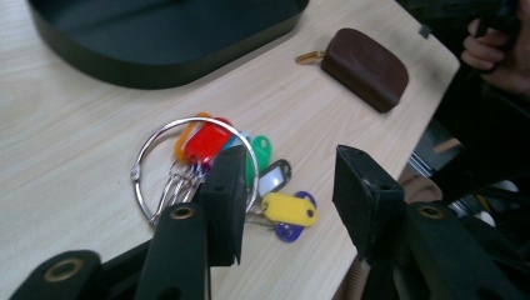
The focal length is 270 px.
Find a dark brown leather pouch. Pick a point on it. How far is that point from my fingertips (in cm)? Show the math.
Where the fingertips would meet: pixel (289, 165), depth ≈ 11.2 cm
Dark brown leather pouch: pixel (359, 63), depth ≈ 30.6 cm
Ahead = object depth − fingertip depth = 30.6 − 11.2 = 19.4 cm
Right of the fingertips ≈ 9.8 cm
Down from the fingertips ≈ -10.5 cm
Distance = √(ahead² + right² + down²) = √(19.4² + 9.8² + (-10.5)²) = 24.1 cm
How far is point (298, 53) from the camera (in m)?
0.315
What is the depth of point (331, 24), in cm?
37.6
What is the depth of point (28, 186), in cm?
15.6
